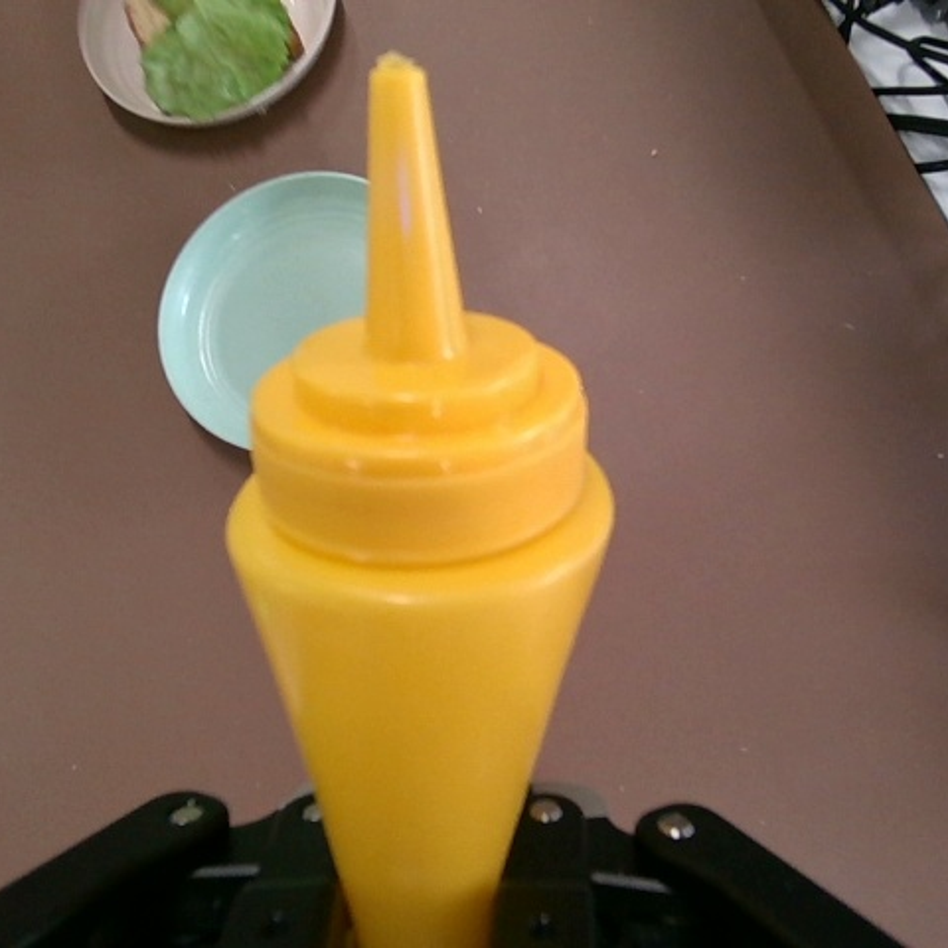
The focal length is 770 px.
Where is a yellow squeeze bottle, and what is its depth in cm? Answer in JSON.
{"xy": [419, 522], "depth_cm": 7.6}
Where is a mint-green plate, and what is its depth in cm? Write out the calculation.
Location: (269, 271)
Opposite edges: (176, 393), (356, 178)
Apparent size = √((356 - 176)² + (393 - 178)²) = 280 px
Actual size ≈ 18.9 cm
Depth = focal length × actual size / apparent size = 770 × 18.9 / 280 = 52.0 cm
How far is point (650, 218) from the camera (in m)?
0.516
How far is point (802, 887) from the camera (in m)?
0.099
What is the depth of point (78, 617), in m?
0.503
